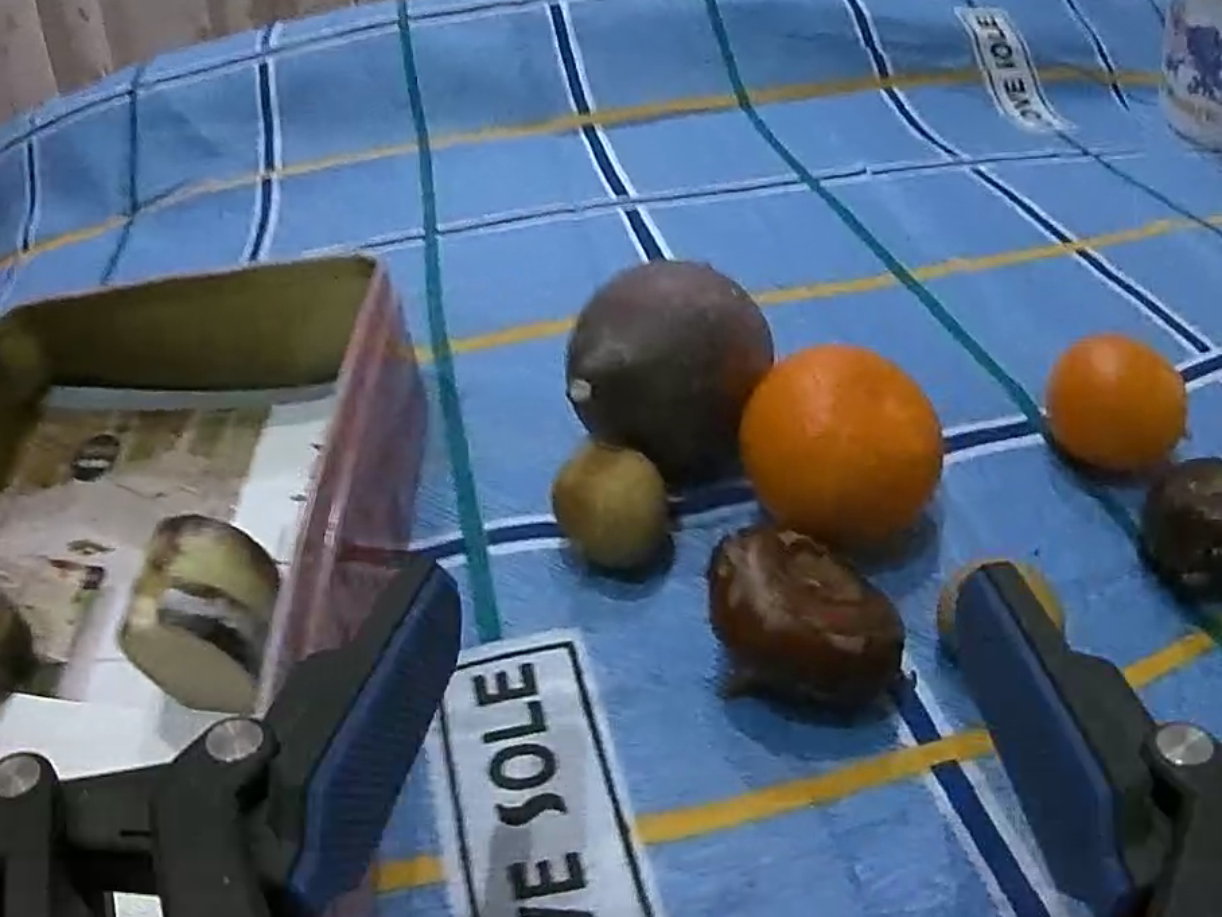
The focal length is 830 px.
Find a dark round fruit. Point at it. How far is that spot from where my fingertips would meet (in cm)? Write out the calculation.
Where the fingertips would meet: pixel (700, 571), depth ≈ 13.1 cm
Dark round fruit: pixel (668, 354), depth ≈ 18.4 cm
Ahead = object depth − fingertip depth = 18.4 − 13.1 = 5.3 cm
Right of the fingertips ≈ -0.7 cm
Down from the fingertips ≈ -3.5 cm
Total distance = √(ahead² + right² + down²) = √(5.3² + (-0.7)² + (-3.5)²) = 6.4 cm
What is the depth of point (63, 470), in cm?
20.1
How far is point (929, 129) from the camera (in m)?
0.387
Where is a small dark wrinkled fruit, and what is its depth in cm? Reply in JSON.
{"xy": [802, 628], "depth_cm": 14.1}
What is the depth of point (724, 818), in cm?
13.4
